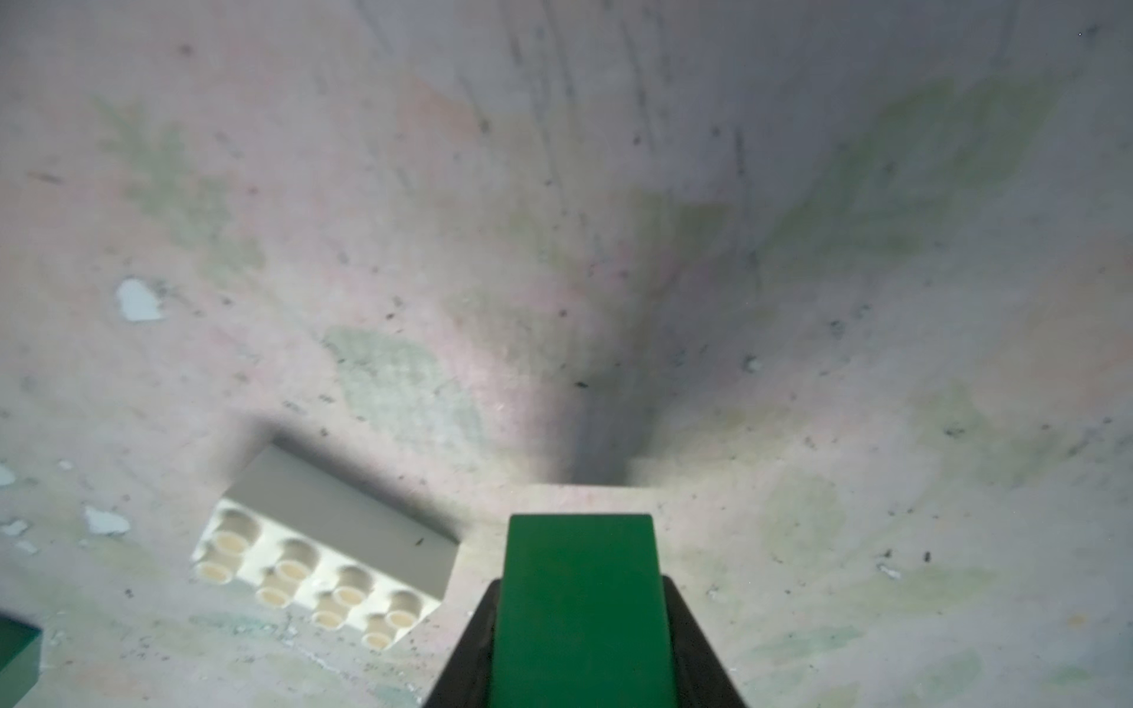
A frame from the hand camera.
[INFO] the white oblong brick at pixel (331, 552) overall length: 6.4 centimetres
[INFO] which nearer the white oblong brick at pixel (331, 552) vs the green lego brick at pixel (579, 552): The green lego brick
